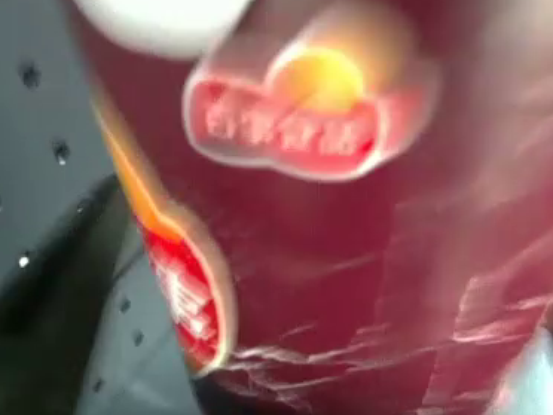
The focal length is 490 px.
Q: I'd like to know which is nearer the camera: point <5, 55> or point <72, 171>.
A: point <5, 55>
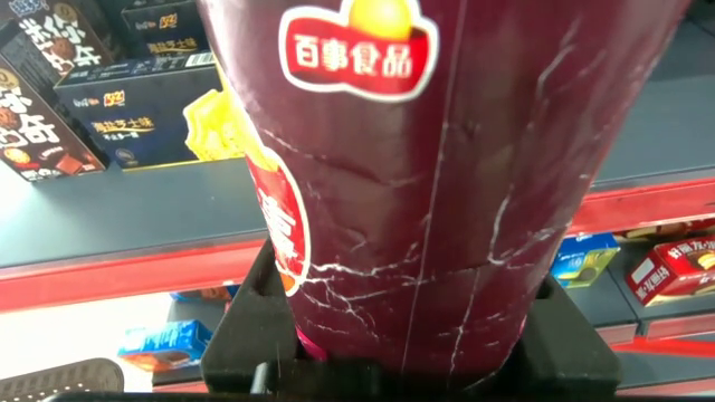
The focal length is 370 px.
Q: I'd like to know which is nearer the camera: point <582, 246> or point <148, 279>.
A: point <148, 279>
